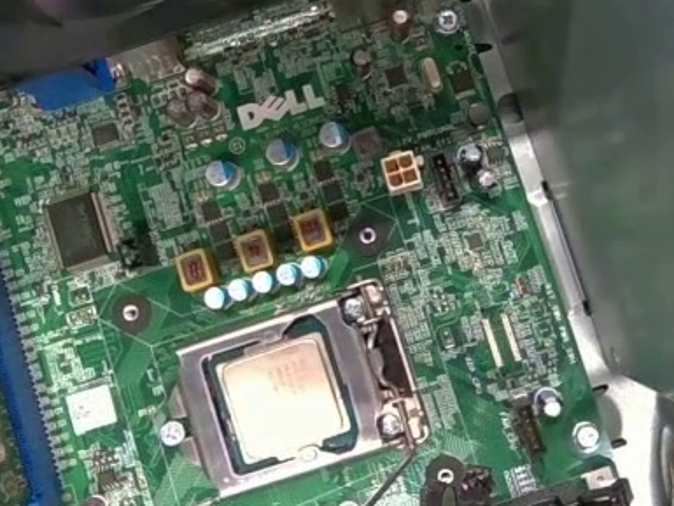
**Find which of the spot at (613, 137) and the spot at (139, 174) lies farther from the camera.
[A] the spot at (613, 137) [B] the spot at (139, 174)**
[B] the spot at (139, 174)

**How far is the spot at (319, 182) from the spot at (473, 34)?
[A] 7.0 cm [B] 3.6 cm**
[A] 7.0 cm

**How far back from the lens is the spot at (473, 330)?
[A] 20.8 cm [B] 12.7 cm**
[A] 20.8 cm

**please estimate depth for the spot at (454, 238)
[A] 20.9 cm [B] 30.8 cm [C] 45.4 cm**
[A] 20.9 cm

